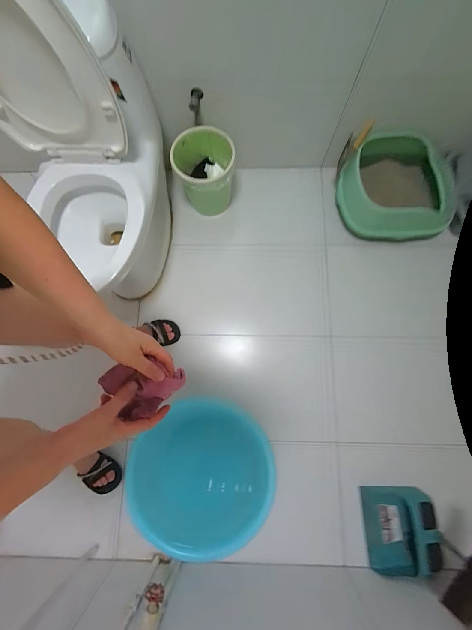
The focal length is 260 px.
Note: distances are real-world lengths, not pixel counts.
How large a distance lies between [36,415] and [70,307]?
49.0cm

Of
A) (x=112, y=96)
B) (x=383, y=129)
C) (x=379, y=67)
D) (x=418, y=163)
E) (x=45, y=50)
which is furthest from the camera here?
(x=418, y=163)

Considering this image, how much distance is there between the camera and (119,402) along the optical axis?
0.382 metres

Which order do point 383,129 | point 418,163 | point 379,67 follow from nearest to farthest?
point 379,67, point 383,129, point 418,163

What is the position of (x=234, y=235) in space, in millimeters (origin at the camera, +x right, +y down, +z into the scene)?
(-5, -351, 1153)

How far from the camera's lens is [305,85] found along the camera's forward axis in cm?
77.7

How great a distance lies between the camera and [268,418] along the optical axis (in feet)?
3.800

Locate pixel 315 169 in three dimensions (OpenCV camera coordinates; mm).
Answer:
(344, -631, 1131)

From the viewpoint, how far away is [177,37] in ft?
1.985

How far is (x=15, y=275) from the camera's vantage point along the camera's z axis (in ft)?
0.981

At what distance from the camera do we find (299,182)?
1160mm

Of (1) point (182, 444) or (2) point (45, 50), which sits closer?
(2) point (45, 50)

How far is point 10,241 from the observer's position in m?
0.278

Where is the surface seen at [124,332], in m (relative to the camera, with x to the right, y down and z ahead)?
(-0.159, 0.025, 0.371)

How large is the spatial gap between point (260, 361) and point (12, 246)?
0.962m

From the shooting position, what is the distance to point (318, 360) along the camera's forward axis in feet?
3.595

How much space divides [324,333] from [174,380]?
79.1cm

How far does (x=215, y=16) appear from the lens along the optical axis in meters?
0.507

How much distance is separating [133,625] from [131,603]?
0.067 metres

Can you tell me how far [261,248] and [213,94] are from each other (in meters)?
0.555

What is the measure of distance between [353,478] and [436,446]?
1.087 ft

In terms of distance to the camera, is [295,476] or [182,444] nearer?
[182,444]

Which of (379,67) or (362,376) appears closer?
(379,67)
